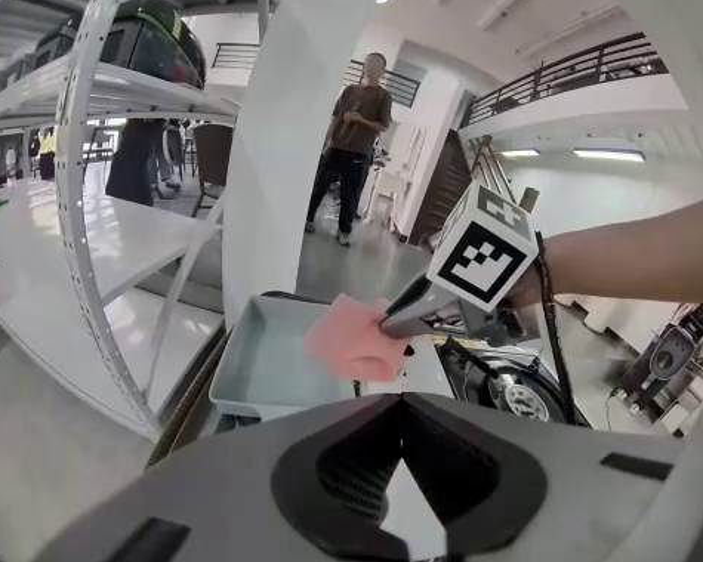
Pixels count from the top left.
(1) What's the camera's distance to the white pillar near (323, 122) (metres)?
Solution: 0.666
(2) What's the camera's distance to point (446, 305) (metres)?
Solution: 0.193
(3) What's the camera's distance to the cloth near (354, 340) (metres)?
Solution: 0.258
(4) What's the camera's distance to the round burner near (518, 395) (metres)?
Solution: 0.222
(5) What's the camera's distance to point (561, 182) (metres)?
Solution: 2.494
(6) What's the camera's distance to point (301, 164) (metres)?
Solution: 0.665
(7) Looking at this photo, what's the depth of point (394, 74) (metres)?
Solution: 4.158
